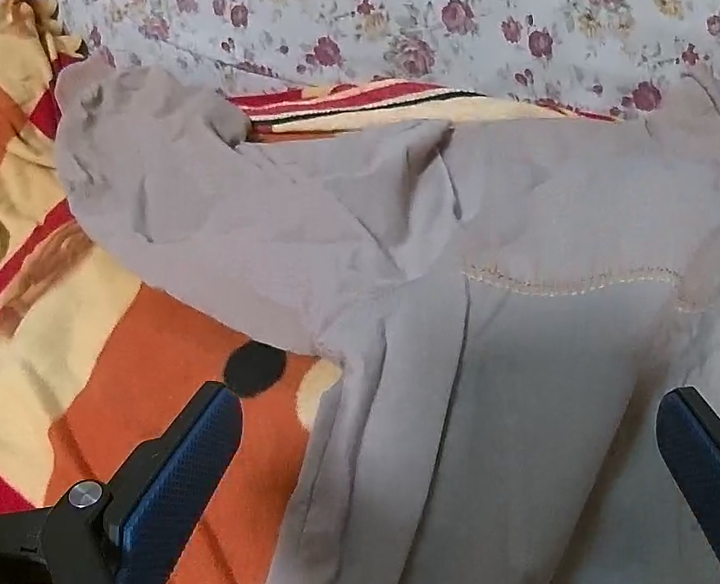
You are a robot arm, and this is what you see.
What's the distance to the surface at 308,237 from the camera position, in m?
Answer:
0.224 m
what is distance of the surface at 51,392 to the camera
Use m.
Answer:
0.215 m
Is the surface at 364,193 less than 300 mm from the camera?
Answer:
yes
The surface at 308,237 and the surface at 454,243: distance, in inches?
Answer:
2.6 in
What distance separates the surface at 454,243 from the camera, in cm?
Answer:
22.6 cm
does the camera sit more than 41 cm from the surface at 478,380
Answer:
no
